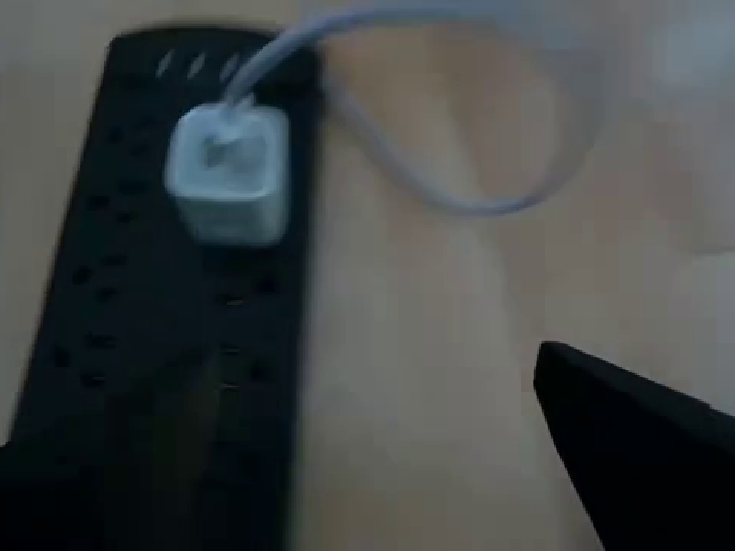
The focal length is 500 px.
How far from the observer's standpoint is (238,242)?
0.183 m

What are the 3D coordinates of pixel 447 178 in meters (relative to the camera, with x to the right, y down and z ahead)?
(0.036, -0.044, 0.226)

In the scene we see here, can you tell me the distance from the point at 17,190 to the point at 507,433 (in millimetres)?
230

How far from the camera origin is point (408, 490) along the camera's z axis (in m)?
0.179

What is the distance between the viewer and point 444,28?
0.258 metres

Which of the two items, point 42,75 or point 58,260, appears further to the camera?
point 42,75

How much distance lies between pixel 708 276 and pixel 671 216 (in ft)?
0.098

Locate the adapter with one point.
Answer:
(230,175)

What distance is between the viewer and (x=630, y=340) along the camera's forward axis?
0.674 ft

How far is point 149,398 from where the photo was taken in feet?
0.237

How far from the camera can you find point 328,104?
232 mm

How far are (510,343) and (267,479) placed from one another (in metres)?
0.107

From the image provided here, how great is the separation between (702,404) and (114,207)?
0.618 feet

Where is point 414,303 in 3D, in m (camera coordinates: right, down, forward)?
(0.019, 0.012, 0.205)

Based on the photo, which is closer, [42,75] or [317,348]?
[317,348]

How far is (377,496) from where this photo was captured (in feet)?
0.580

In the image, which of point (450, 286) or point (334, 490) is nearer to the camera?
point (334, 490)

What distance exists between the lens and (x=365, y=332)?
19.8cm
